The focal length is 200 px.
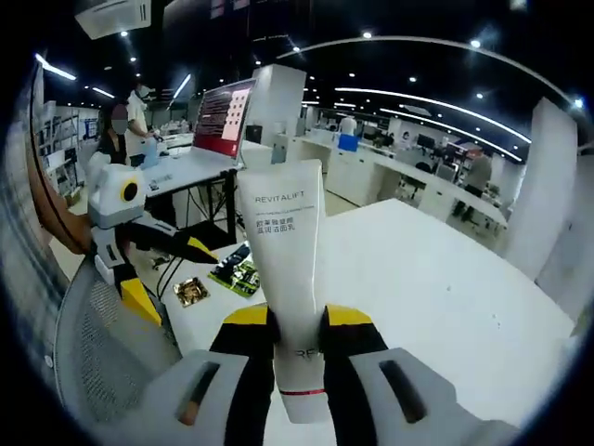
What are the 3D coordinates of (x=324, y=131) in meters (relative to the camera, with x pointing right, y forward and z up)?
(0.466, 3.366, 1.640)

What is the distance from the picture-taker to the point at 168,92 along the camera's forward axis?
3.83 metres

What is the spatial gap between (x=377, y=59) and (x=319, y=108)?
2756mm

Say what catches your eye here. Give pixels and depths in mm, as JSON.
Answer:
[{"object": "white tube", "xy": [283, 242], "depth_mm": 90}]

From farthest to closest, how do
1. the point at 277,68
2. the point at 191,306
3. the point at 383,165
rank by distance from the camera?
the point at 277,68 > the point at 383,165 > the point at 191,306

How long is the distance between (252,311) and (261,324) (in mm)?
14

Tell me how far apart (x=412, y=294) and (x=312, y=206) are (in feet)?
1.50

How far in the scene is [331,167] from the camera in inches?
119.92

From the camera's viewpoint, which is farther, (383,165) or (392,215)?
(383,165)

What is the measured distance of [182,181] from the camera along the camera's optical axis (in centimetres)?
38.6

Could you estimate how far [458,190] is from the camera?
2.06 metres

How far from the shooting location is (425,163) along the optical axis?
3002 mm

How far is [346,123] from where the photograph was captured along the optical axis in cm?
416.3

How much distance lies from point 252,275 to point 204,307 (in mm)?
131

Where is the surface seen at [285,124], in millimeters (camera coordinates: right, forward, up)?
(-307, 3976, 2120)

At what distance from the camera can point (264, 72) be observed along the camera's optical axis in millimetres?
3809

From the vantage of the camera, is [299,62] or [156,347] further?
[299,62]

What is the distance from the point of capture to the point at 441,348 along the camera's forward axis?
0.25 metres
